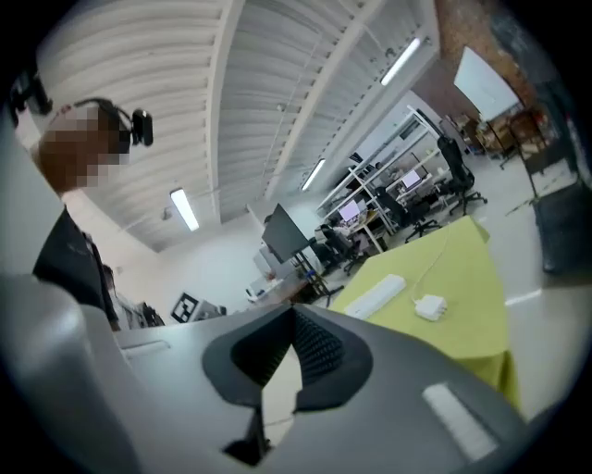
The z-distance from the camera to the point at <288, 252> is 230 cm.
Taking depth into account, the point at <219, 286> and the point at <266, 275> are 136 cm apart.
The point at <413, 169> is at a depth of 198 cm.
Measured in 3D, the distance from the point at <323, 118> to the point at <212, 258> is 397 cm.
